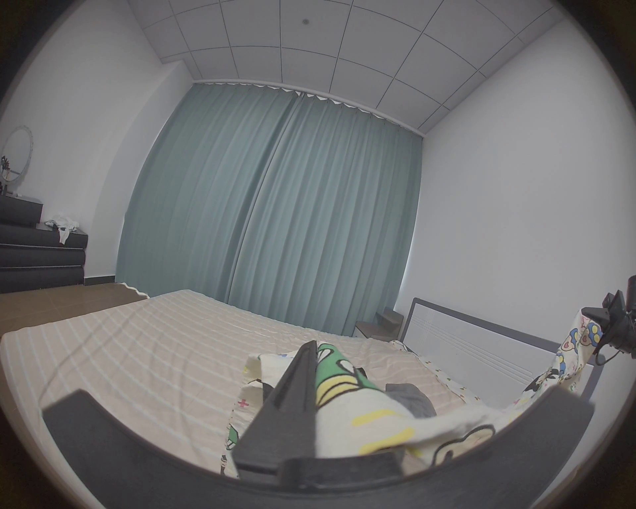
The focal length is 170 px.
**Compare the spot at pixel 235,395 with the spot at pixel 452,171: which one is closer to the camera?**
spot at pixel 235,395

**Identify whichever of the spot at pixel 395,125 and the spot at pixel 420,317 lies farther from the camera.**
spot at pixel 395,125

**For this image, is the spot at pixel 412,372 less than 1 ft away from the camera? Yes or no?**
No

